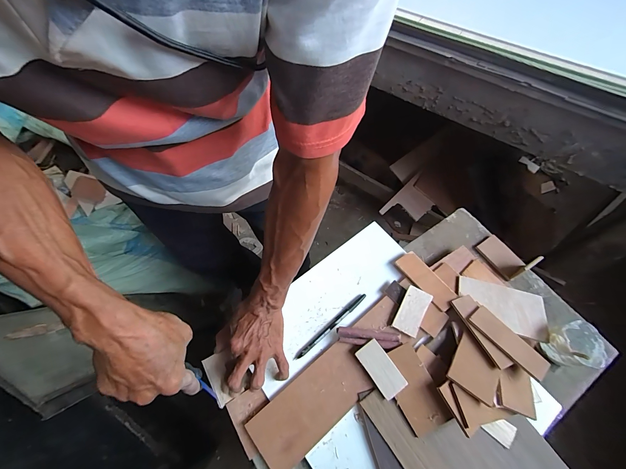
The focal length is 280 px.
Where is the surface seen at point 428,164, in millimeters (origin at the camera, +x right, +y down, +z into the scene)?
(441, -270, 1087)

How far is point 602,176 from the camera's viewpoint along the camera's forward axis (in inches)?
24.93

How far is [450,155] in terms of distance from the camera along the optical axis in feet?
3.499

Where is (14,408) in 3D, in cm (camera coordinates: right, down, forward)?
(-50.5, 29.4, 48.0)

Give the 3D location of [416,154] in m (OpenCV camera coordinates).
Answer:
(0.402, -0.310, 1.104)

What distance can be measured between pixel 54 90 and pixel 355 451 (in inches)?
19.86

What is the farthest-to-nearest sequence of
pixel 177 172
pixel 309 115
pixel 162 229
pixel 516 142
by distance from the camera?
pixel 516 142
pixel 162 229
pixel 177 172
pixel 309 115

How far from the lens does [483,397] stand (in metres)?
0.379

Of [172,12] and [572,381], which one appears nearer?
[172,12]

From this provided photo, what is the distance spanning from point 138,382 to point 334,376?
0.876ft

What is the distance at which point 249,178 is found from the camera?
447mm

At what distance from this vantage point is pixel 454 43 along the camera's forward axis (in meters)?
0.621

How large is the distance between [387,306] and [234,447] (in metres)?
0.740

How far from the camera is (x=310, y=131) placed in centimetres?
24.1

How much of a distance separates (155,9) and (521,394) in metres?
0.562

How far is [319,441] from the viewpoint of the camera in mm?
399

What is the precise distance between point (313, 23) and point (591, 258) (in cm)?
113.5

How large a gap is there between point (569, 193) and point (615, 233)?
2.165ft

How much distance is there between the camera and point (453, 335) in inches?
17.69

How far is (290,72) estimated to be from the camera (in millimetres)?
203

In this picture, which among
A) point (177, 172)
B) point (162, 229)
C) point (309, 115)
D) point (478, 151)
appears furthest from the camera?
point (478, 151)

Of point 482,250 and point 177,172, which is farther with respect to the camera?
point 482,250
